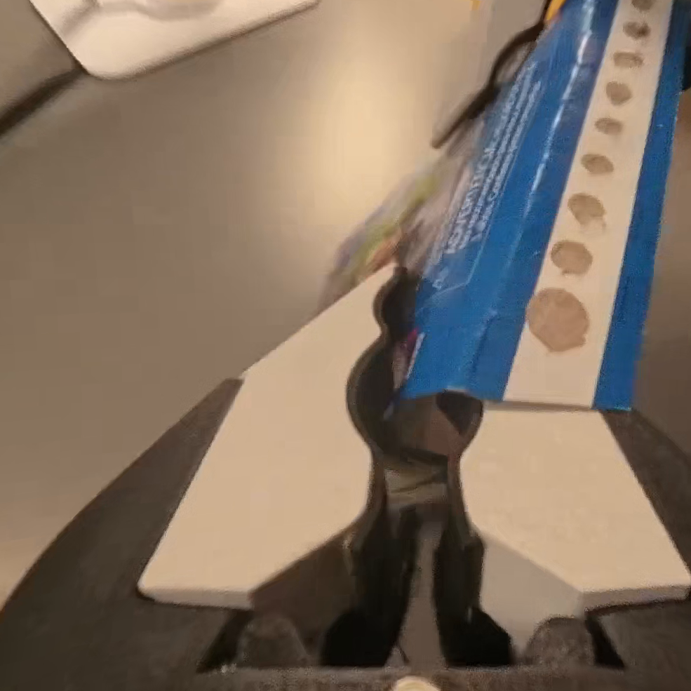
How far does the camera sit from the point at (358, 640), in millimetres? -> 275 mm
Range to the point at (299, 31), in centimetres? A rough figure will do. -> 51 cm
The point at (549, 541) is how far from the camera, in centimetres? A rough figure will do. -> 7 cm
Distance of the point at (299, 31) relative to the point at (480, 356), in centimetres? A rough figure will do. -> 51 cm
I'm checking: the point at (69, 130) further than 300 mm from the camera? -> yes
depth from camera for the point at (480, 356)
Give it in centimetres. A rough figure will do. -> 9 cm
